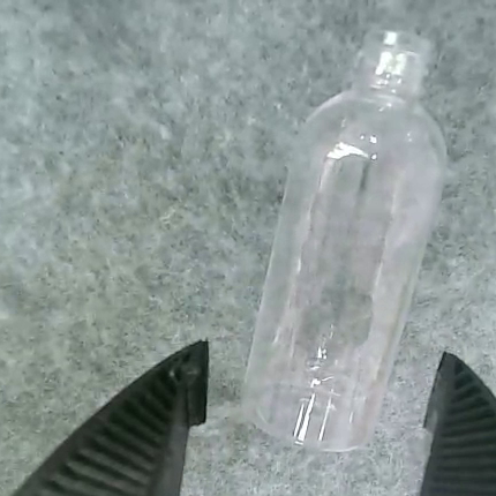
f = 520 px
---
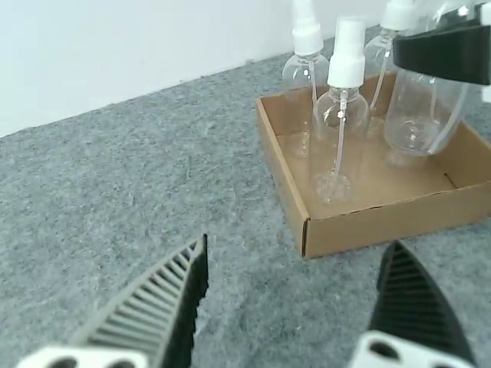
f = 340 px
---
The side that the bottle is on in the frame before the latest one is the right.
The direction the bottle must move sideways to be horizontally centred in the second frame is left.
